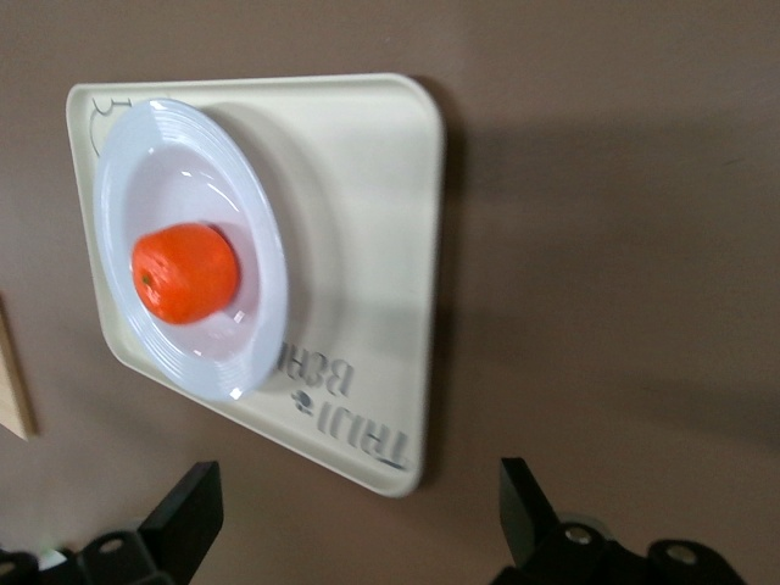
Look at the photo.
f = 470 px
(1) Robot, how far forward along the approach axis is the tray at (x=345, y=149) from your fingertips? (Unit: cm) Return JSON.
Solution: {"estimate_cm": 13.6}
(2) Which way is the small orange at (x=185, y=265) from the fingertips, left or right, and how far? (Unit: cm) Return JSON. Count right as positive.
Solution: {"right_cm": -12.6}
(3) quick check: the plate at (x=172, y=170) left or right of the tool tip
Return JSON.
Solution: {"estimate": "left"}
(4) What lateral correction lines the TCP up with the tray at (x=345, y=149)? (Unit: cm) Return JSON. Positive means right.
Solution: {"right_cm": -1.6}
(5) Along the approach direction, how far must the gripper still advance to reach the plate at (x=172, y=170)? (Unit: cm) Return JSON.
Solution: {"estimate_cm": 19.9}
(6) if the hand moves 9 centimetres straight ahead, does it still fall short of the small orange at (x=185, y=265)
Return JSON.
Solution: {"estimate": true}
